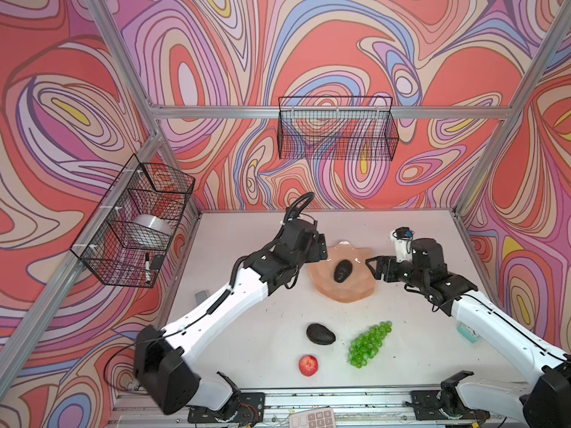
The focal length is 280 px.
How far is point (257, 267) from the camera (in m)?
0.54
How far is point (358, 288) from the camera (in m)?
0.97
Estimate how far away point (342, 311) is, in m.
0.94
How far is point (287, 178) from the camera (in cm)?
115.1
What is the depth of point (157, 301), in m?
0.98
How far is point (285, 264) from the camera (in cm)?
54.1
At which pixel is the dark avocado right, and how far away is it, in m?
(319, 334), 0.830 m
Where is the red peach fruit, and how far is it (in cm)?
(308, 364), 78.2 cm
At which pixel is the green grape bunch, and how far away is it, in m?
(362, 349), 0.813 m
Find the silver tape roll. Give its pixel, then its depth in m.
(150, 221), 0.757 m
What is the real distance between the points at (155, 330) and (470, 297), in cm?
55.9
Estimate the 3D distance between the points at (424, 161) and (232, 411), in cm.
105.7
